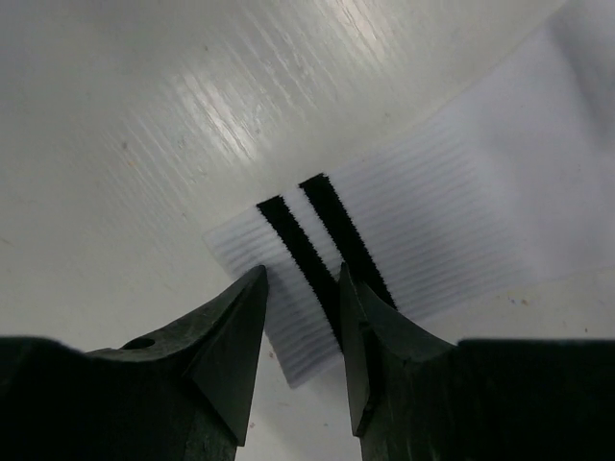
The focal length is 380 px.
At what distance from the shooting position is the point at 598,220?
136mm

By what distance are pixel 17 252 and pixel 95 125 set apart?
74 millimetres

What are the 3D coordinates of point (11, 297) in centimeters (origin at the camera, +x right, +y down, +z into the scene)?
(-14.6, 3.3, 17.9)

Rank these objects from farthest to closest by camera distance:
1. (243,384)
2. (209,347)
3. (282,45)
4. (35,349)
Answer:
(282,45) > (243,384) > (209,347) > (35,349)

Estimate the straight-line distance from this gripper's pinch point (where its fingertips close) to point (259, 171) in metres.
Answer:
0.044

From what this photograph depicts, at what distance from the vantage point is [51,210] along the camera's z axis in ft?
0.534

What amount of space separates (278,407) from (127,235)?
4.11 inches

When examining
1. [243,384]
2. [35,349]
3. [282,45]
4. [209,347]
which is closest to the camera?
[35,349]

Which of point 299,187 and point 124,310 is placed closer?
point 299,187

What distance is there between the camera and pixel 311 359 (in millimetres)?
168

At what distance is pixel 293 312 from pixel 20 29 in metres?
0.153

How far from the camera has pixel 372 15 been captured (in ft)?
0.415

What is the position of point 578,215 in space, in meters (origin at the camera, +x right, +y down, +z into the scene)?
(0.096, -0.005, 0.137)

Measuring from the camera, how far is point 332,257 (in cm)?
15.4

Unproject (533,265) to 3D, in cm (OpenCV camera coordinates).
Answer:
(8.4, 1.4, 14.4)

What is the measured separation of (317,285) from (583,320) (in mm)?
106

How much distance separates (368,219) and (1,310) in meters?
0.182

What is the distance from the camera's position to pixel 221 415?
0.083 meters

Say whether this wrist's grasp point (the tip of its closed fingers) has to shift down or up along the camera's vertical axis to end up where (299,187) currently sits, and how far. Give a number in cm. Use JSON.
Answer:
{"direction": "up", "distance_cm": 3.4}

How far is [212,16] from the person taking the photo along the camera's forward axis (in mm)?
133

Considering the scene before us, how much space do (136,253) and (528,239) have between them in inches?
6.29

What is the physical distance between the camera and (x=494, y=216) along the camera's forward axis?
0.141 m

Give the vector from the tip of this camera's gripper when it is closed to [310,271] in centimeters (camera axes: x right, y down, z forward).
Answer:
(0.3, -0.1, 0.7)

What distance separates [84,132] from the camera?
15.1 centimetres

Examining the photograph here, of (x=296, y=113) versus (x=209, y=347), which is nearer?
(x=209, y=347)

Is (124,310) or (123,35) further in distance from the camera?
(124,310)

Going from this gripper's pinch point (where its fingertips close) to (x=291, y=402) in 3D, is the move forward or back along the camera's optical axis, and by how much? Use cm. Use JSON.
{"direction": "forward", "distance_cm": 2.7}
